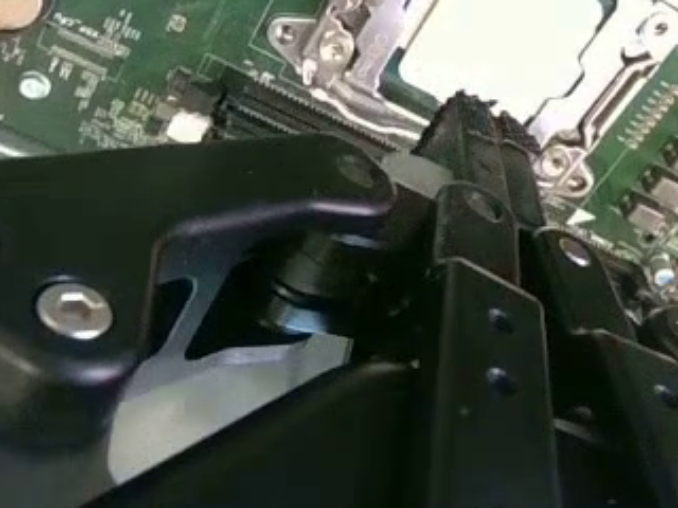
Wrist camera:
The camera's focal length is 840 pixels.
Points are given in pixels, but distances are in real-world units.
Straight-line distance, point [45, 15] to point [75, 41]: 0.4 inches.
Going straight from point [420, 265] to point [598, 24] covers 5.0 inches.
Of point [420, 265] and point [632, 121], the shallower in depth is point [420, 265].
